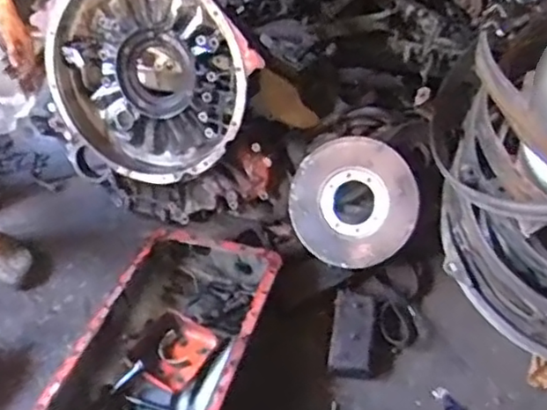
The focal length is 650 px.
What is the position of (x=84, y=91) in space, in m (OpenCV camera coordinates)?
(-0.529, -0.318, 1.873)

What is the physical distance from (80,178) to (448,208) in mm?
1073

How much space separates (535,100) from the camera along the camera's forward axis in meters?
1.161

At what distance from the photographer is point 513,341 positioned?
5.172ft

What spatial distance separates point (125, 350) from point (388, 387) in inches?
25.07

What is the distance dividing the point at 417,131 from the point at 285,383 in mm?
713

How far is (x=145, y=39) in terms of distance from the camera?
1735 mm

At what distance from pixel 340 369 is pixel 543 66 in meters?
0.874

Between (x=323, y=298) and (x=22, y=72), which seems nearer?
(x=22, y=72)

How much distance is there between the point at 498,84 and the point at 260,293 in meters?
0.725

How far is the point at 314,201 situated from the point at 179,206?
16.26 inches

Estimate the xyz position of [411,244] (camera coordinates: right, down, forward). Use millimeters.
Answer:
(365, 105, 1668)

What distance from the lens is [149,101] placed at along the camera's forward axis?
5.823 feet

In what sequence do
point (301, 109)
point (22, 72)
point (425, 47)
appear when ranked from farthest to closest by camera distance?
point (425, 47) → point (301, 109) → point (22, 72)

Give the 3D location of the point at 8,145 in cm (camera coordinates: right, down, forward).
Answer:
(-87.2, -19.2, 220.4)

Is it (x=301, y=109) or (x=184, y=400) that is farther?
(x=301, y=109)

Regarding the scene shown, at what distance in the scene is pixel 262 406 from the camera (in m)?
1.559

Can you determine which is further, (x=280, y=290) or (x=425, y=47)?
(x=425, y=47)

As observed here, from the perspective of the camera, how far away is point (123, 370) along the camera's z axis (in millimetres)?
1485

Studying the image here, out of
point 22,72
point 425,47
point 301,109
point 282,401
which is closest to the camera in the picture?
point 22,72

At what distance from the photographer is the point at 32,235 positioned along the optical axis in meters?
1.795

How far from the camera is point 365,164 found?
1637 mm

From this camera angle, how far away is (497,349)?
1579mm
